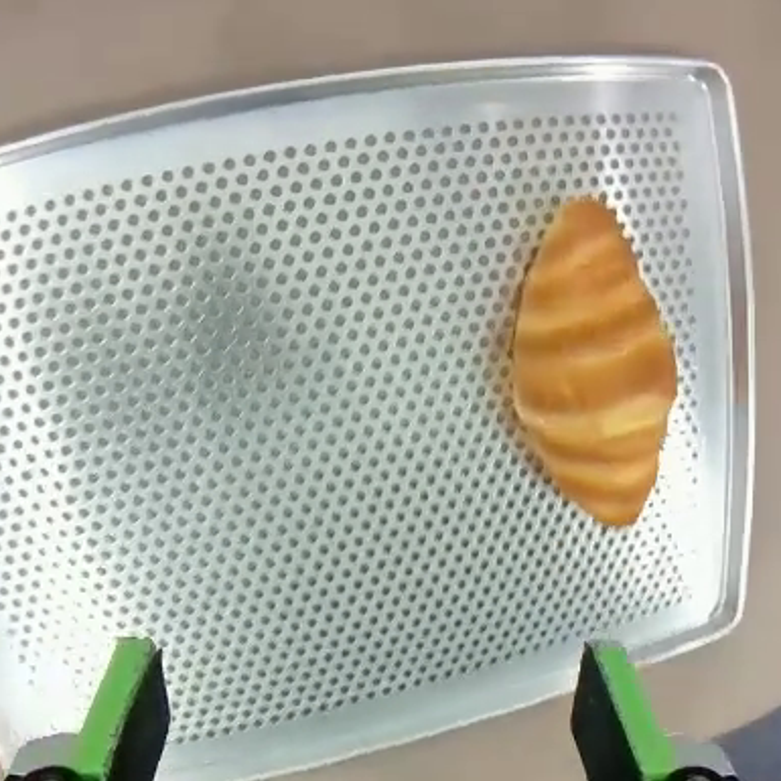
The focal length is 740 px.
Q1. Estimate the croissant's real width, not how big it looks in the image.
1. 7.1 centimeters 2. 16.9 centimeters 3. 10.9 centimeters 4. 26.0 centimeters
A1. 1. 7.1 centimeters

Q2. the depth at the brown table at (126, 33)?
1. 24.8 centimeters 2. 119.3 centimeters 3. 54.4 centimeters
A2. 1. 24.8 centimeters

